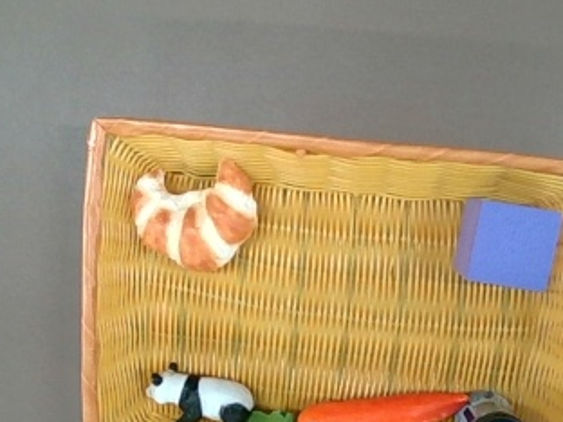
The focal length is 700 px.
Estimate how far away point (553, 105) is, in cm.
56.8
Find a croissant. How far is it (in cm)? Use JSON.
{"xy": [197, 228], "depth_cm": 54.7}
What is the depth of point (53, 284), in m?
0.613
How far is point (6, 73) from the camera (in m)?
0.595
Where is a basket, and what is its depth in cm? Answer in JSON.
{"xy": [341, 302], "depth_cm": 59.3}
